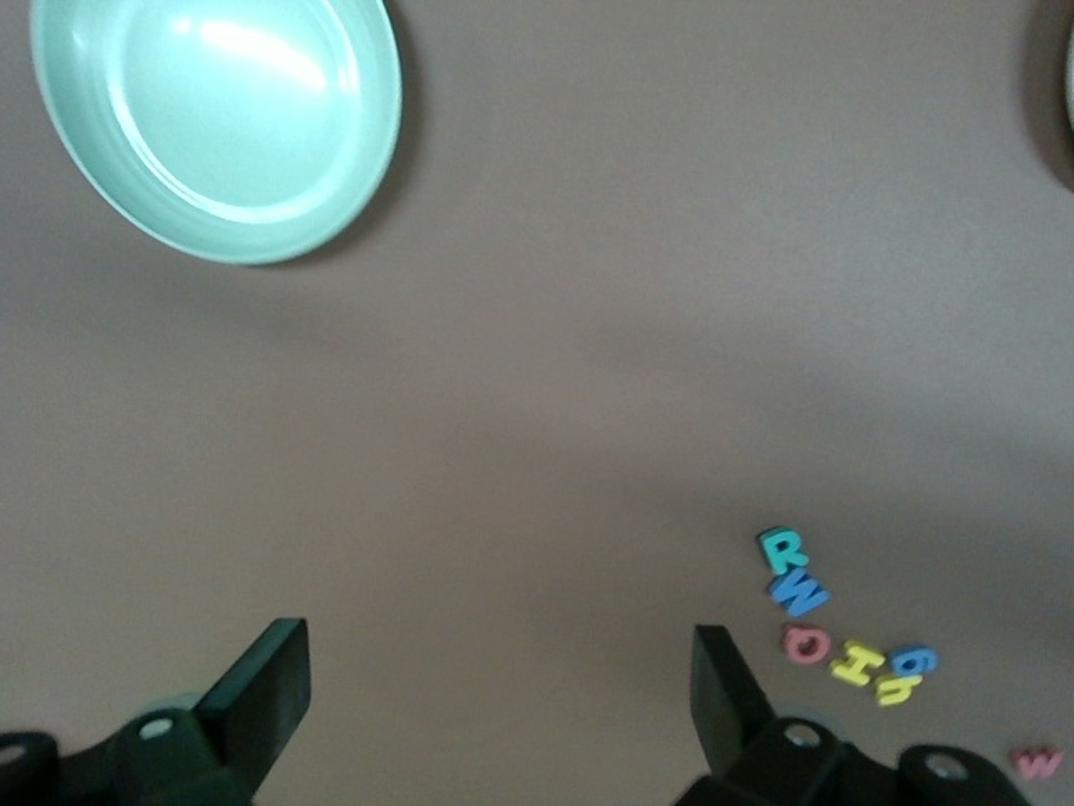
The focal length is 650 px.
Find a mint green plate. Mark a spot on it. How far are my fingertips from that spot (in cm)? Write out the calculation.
Where the fingertips would meet: pixel (501, 656), depth ≈ 16.4 cm
Mint green plate: pixel (232, 125), depth ≈ 38.3 cm
Forward = object depth − fingertip depth = 38.3 − 16.4 = 21.9 cm
Right of the fingertips ≈ -17.4 cm
Down from the fingertips ≈ -23.1 cm
Straight-line distance = √(forward² + right² + down²) = √(21.9² + (-17.4)² + (-23.1)²) = 36.3 cm
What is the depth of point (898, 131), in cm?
39.5
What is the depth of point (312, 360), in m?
0.433
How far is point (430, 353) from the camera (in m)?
0.433
